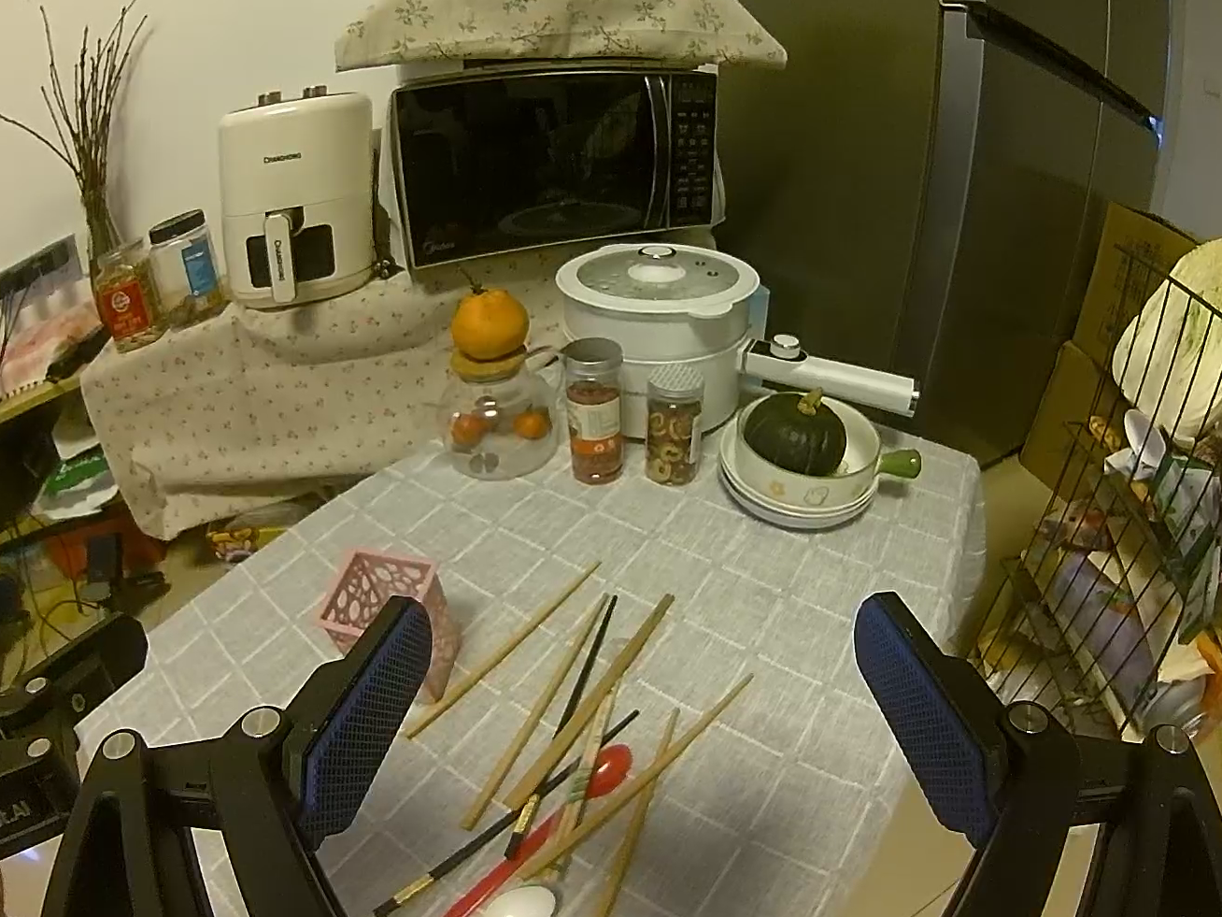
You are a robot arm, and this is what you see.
> In the picture, is the white plastic spoon at column 519, row 914 further left or further right than the green squash?
Left.
> The green squash is fixed in place; which horizontal direction should the pink perforated holder at column 369, row 577 be shifted to reach it?
Right.
> does moving the green squash to the red spoon at column 613, row 762 mean bringing it closer to the camera or farther from the camera?
Closer.
> Would you say the green squash is wider than 200 millimeters?
Nope.
> The red spoon at column 613, row 762 stays put; to reach it, must the white cooker move farther from the camera or closer to it?
Closer.
